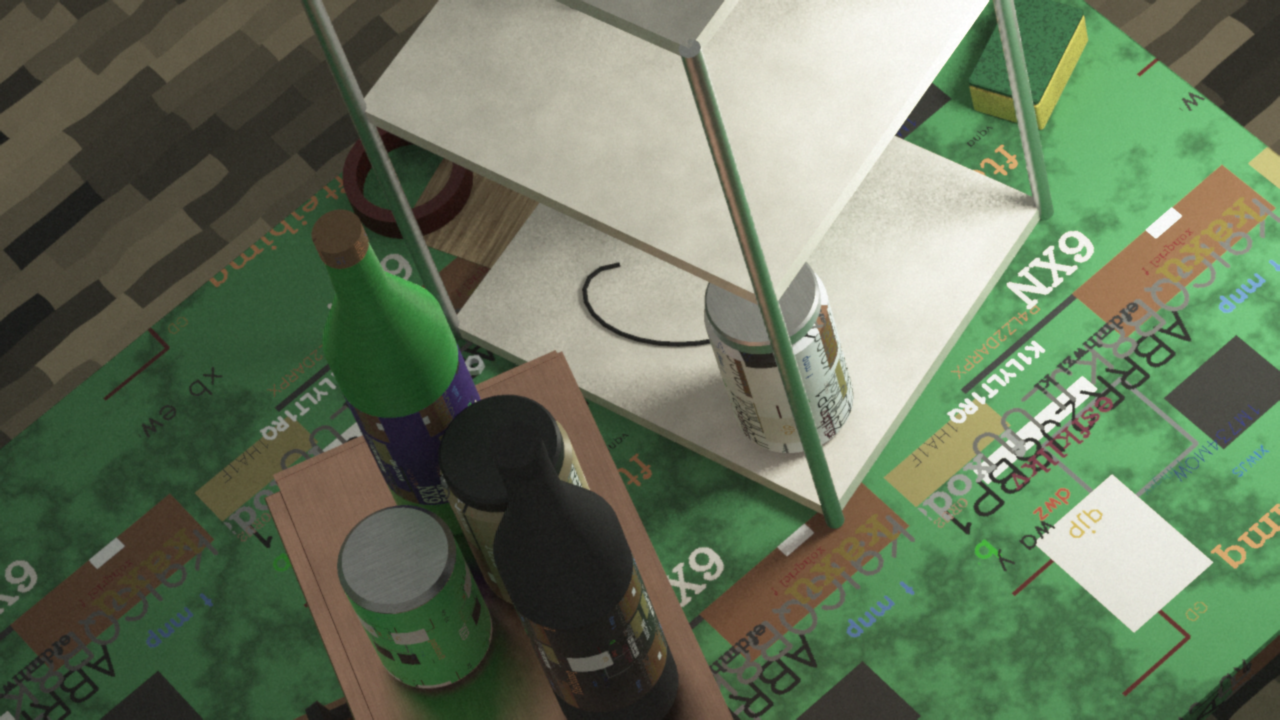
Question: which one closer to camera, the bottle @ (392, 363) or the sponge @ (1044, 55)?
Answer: The bottle

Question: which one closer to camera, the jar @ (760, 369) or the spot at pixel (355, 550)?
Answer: The spot at pixel (355, 550)

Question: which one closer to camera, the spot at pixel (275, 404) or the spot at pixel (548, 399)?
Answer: The spot at pixel (548, 399)

